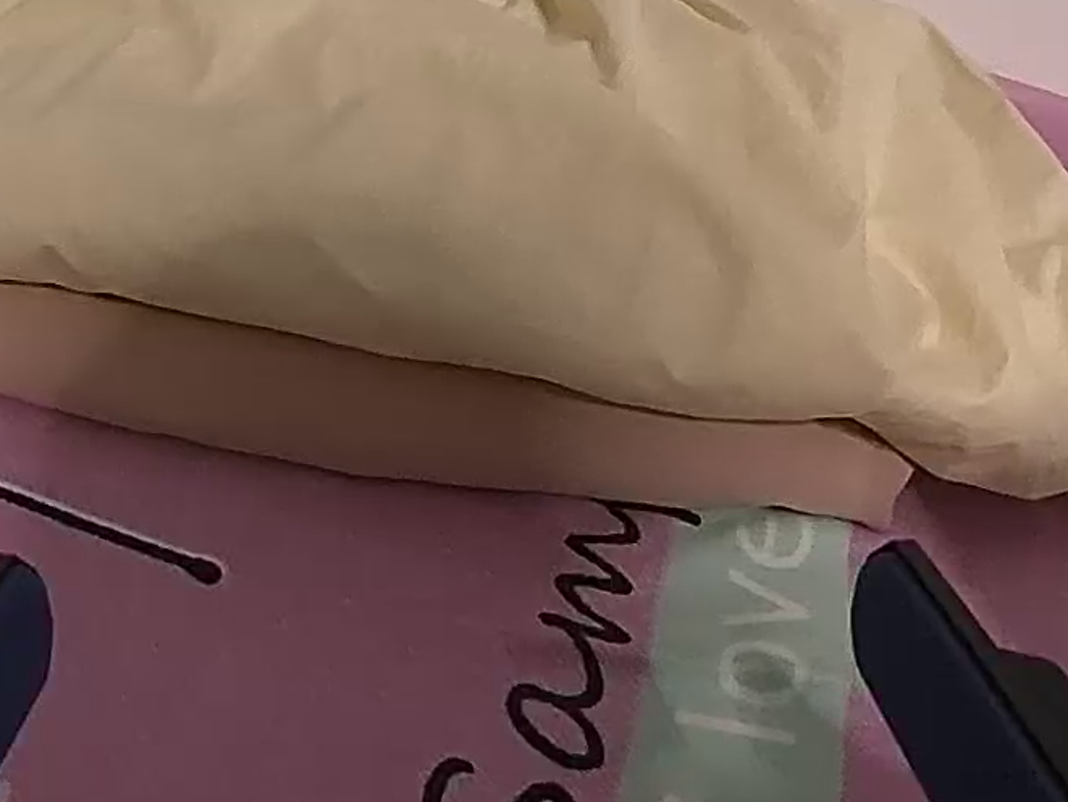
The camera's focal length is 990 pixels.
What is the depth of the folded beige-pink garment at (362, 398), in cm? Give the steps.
True size ≈ 3.0 cm
Edge pixels: (349, 476), (370, 355)
Apparent size = √((370 - 349)² + (476 - 355)²) = 123 px
Depth = focal length × true size / apparent size = 990 × 3.0 / 123 = 24.1 cm
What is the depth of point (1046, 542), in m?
0.237
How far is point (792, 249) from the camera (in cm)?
21.4
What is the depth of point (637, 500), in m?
0.238
